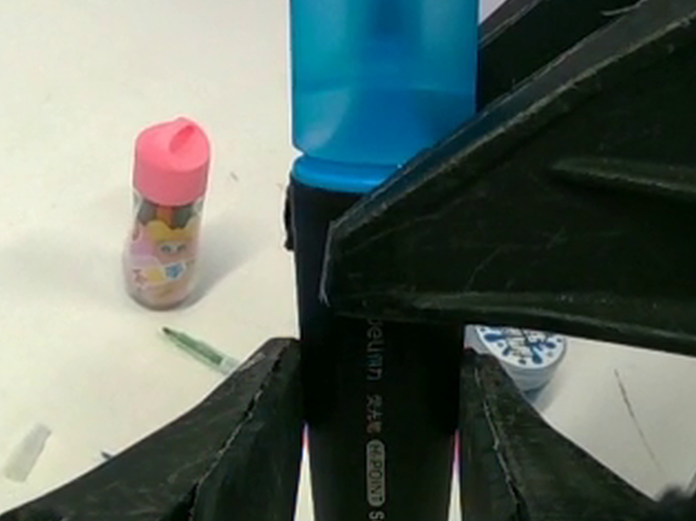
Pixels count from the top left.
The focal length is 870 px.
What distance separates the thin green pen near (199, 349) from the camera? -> ~21.7 in
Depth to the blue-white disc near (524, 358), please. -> ~20.3 in
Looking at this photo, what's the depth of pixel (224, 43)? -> ~31.6 in
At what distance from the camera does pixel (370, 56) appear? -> ~4.7 in
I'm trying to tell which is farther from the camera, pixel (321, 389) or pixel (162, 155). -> pixel (162, 155)
